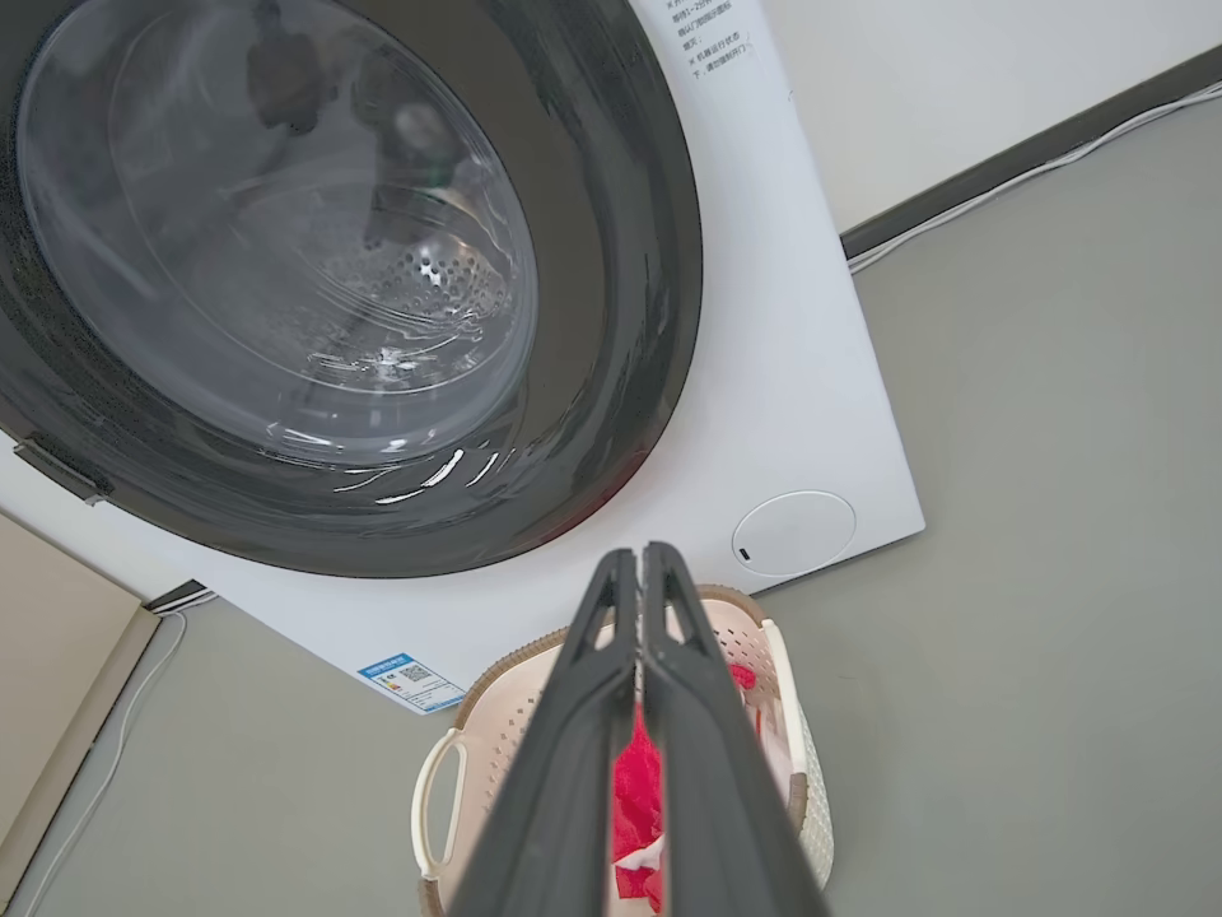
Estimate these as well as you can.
Prompt: Is the round white cap at <793, 531>'s width under 0.25 m?
Response: Yes

Prompt: How far back from the lens is the basket at <490, 727> (m)?
Response: 0.566 m

